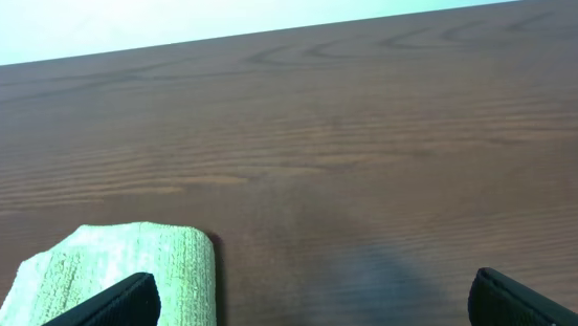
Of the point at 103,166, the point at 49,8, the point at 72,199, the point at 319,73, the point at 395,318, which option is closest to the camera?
the point at 395,318

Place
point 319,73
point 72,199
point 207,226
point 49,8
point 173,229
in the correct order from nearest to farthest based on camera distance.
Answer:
point 173,229, point 207,226, point 72,199, point 319,73, point 49,8

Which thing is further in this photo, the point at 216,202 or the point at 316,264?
the point at 216,202

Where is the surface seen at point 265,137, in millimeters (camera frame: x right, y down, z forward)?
(-25, -27, 372)

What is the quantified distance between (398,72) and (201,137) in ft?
0.860

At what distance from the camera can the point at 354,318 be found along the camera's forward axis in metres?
0.220

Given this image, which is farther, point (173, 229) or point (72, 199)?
point (72, 199)

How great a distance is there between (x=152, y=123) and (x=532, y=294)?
1.365 ft

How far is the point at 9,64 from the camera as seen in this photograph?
60.4 cm

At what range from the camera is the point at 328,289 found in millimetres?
237

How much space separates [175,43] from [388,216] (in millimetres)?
487

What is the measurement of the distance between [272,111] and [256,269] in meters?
0.206

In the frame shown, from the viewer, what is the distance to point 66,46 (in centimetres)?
59.1

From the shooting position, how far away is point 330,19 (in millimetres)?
588

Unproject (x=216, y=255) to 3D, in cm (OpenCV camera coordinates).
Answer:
(-5.7, 7.2, 27.0)

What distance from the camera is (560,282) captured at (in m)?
0.218

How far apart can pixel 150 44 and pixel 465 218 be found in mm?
563

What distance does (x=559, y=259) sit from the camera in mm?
229

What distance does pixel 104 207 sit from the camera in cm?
32.5

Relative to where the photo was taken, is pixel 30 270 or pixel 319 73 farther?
pixel 319 73

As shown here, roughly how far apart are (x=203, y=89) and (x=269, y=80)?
9.0cm

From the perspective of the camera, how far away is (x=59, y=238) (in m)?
0.302

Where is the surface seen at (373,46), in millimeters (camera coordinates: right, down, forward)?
(126, -173, 501)
